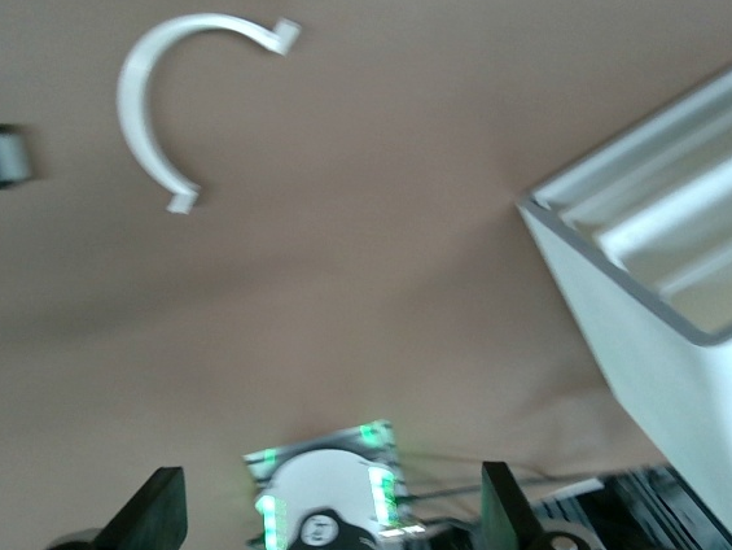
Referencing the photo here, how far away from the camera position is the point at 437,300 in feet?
1.92

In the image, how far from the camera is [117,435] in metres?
0.60

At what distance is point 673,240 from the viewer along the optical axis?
1.361ft

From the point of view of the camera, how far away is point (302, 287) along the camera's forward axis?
55.2cm

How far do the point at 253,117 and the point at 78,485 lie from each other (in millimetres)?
518

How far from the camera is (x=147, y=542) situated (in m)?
0.12

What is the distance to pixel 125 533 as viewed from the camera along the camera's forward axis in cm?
11.4

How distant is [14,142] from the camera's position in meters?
0.44

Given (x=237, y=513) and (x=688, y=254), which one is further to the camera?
(x=237, y=513)

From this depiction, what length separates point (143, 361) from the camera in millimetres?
564

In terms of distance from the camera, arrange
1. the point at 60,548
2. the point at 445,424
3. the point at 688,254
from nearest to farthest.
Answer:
the point at 60,548, the point at 688,254, the point at 445,424

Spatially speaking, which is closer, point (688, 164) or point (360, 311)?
point (688, 164)

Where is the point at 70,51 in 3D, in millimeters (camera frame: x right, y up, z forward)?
(-246, 186, 419)

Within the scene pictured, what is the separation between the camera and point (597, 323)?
472 millimetres

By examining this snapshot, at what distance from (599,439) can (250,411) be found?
20.24 inches

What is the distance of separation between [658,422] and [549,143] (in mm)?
289

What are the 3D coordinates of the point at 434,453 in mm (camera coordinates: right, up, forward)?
(97, -252, 703)

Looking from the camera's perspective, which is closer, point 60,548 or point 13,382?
point 60,548

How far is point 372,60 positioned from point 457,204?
0.17 metres

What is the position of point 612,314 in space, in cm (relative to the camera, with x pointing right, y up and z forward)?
(19.0, -3.1, 38.5)

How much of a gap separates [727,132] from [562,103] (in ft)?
0.48

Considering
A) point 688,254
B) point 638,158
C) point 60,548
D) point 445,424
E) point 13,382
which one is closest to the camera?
point 60,548

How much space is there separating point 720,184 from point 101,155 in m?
0.54
